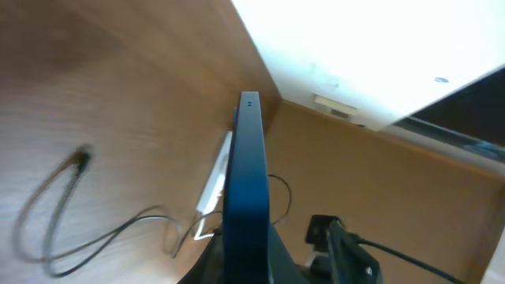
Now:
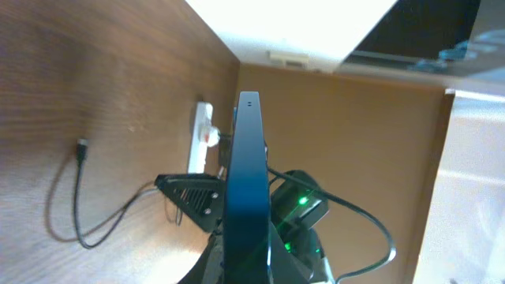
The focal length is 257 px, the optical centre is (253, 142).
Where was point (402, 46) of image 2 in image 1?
[465, 122]
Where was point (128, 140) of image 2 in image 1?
[142, 158]
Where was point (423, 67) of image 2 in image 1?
[483, 150]
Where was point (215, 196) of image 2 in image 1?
hidden
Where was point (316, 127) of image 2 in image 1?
[347, 185]
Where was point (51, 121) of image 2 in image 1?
[57, 122]
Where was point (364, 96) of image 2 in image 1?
[407, 165]
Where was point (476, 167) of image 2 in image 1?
out of view
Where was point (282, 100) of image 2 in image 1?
[317, 148]
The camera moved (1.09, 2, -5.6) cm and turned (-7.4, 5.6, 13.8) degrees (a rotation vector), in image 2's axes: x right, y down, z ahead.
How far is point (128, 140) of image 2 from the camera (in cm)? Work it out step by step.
In image 1: (142, 158)
Lens distortion: small
With the camera's turn undone = (142, 158) rotated by (7.4, -5.6, -13.8) degrees = (115, 155)
Parallax in y = 155 - 140 = 15 px
Pixels from centre = 155 - 142 = 13 px
Depth = (focal length * move down - pixels from centre * move ahead) / parallax = (257 * 2 - 13 * (-5.6)) / 15 = (514 - (-72.8)) / 15 = 586.8 / 15 = 39.1 cm
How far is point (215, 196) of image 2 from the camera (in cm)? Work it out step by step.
In image 1: hidden, so can't triangulate
Depth by eye ≈ 32.2 cm
